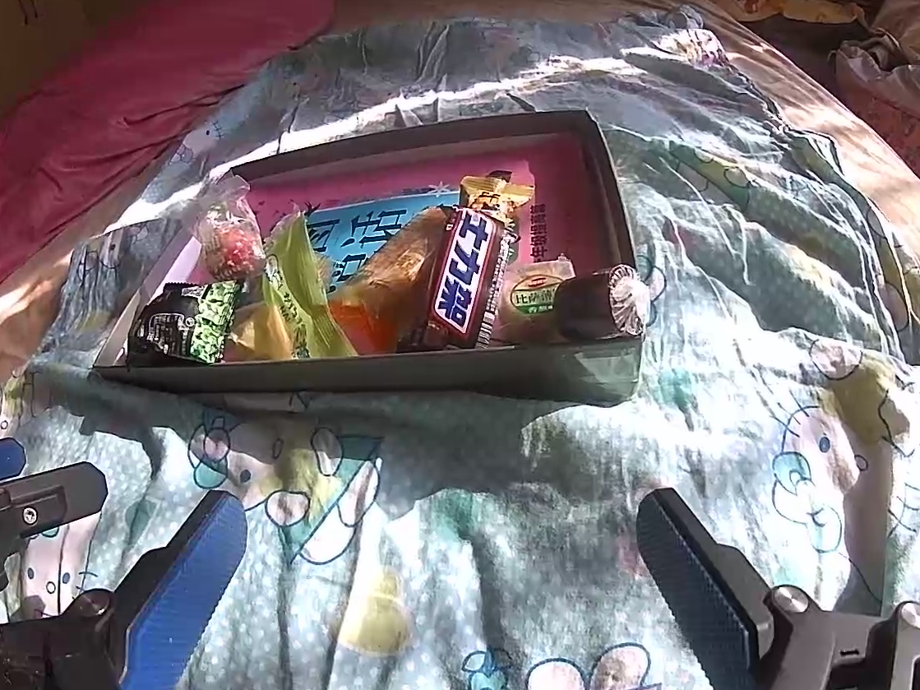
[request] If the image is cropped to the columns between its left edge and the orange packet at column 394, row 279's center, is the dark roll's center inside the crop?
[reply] No
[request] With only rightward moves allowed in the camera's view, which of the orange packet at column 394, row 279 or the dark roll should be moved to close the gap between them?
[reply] The orange packet
